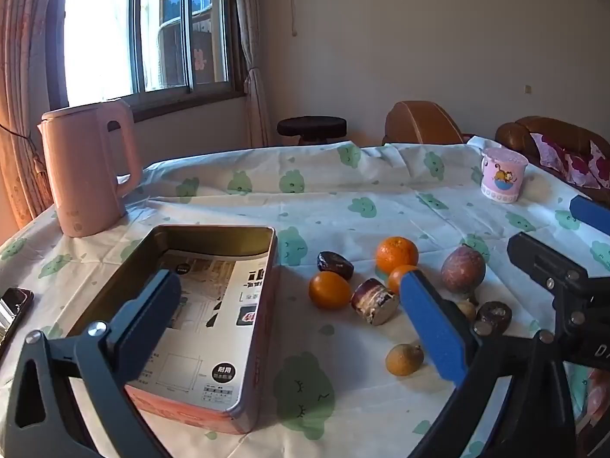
A gripper closing on the small smooth orange seen at 329,292 needs an opening of about 3.8 cm.
Measured point to point, the small smooth orange seen at 329,292 and the pink kettle seen at 88,192 are 39.5 cm apart.
The small smooth orange seen at 329,292 lies at roughly 21.8 cm from the camera.
